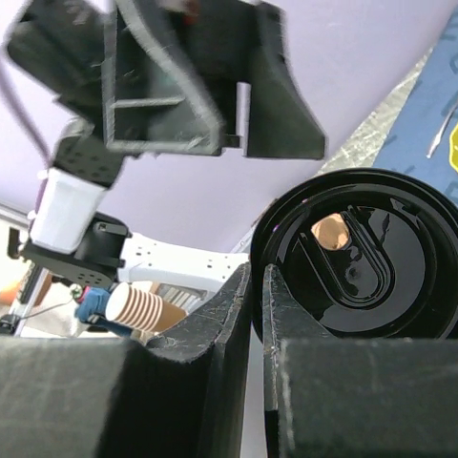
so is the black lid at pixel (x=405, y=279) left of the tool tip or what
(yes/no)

no

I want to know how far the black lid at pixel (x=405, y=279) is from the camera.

Somewhere near 15.6 centimeters.

